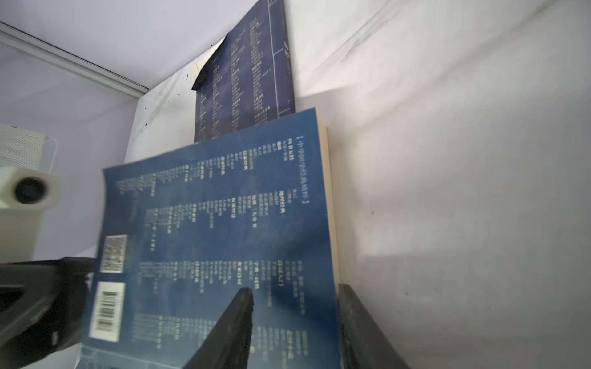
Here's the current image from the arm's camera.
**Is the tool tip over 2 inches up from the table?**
No

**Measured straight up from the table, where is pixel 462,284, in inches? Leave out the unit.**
0.0

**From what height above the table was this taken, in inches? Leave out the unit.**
4.0

